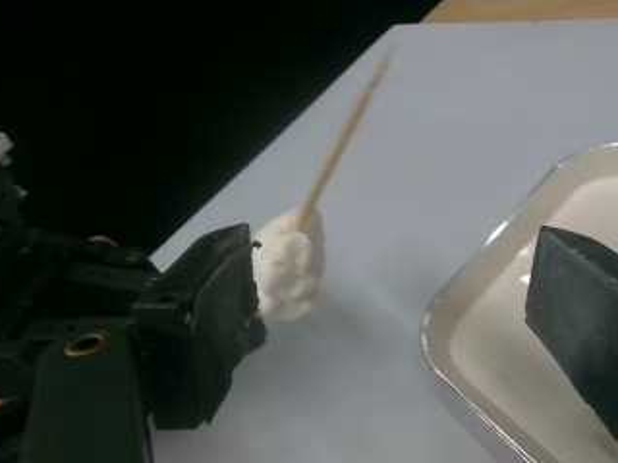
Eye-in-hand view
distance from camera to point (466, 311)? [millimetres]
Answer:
approximately 208 mm
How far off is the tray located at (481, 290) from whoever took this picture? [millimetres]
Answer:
approximately 209 mm
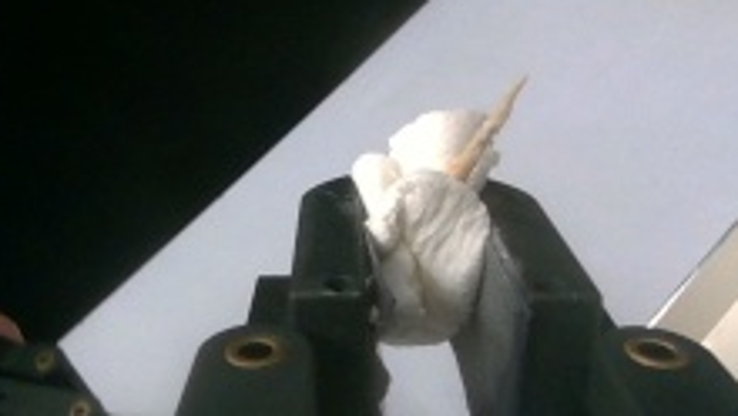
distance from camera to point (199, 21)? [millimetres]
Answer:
approximately 1043 mm
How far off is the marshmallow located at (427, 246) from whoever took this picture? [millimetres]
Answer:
approximately 94 mm
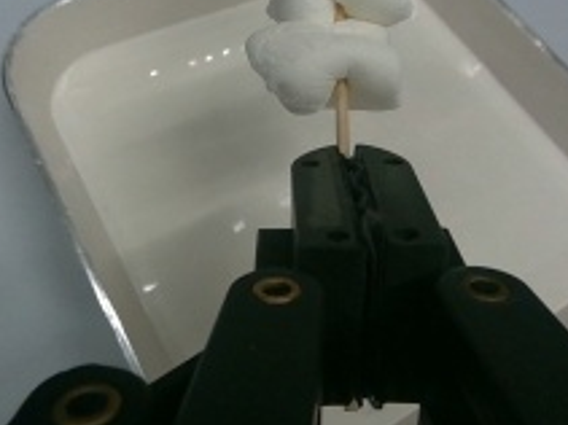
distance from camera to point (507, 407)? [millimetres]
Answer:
approximately 56 mm
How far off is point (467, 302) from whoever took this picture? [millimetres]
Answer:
approximately 71 mm
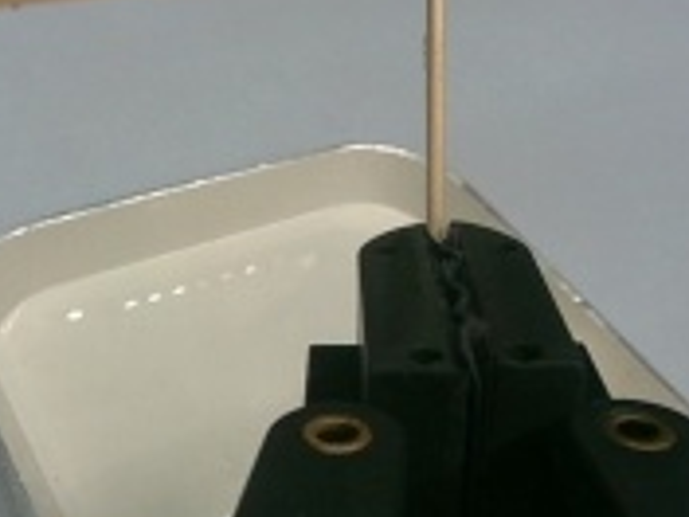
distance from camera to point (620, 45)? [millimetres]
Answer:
approximately 389 mm
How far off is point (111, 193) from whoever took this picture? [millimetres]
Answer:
approximately 252 mm
